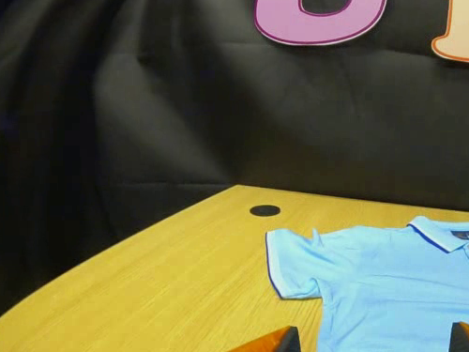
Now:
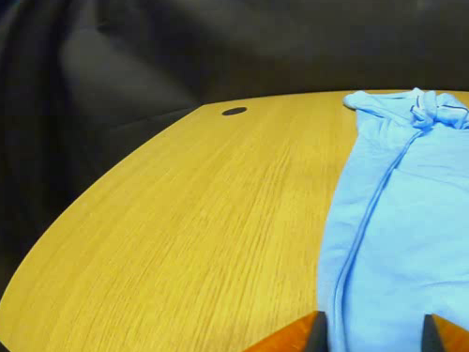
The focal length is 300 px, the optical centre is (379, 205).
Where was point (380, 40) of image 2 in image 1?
[455, 143]
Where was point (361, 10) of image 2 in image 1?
[435, 102]
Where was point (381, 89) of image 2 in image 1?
[447, 205]
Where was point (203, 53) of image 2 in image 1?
[242, 124]
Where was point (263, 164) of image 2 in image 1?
hidden
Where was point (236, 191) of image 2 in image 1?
out of view
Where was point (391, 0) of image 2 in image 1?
out of view
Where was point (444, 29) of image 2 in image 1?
out of view
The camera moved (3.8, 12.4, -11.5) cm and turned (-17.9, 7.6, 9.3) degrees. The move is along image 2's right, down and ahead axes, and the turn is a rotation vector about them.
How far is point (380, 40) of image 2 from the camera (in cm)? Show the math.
Same point in image 1: (455, 143)
Lens distortion: too large to triangulate
Depth ≈ 62.1 cm
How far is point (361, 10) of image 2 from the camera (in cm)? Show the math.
Same point in image 1: (435, 102)
Lens distortion: too large to triangulate
Depth ≈ 56.6 cm
